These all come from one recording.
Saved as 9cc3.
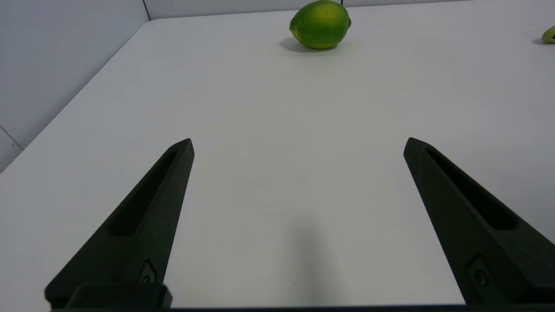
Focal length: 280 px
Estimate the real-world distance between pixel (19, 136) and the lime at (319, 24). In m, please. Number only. 0.388
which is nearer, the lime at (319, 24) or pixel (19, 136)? pixel (19, 136)
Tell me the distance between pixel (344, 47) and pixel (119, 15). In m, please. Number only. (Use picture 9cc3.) 0.399
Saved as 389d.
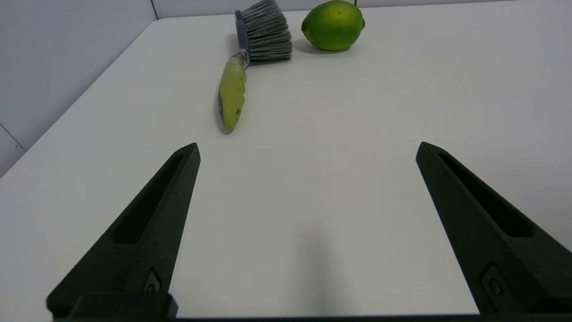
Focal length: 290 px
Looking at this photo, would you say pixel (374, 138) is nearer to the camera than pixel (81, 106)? yes
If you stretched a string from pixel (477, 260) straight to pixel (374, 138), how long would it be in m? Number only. 0.209
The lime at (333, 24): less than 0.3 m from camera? no
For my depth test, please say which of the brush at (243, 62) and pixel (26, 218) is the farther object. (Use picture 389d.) brush at (243, 62)
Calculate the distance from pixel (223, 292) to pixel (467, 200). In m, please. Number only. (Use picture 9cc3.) 0.150
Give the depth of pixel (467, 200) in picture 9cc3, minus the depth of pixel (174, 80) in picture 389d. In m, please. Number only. -0.314
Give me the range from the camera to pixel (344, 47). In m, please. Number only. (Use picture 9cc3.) 0.442
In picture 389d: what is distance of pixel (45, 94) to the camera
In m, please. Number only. 0.333
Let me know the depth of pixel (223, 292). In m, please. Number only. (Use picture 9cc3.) 0.177
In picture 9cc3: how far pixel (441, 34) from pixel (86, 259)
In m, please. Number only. 0.556
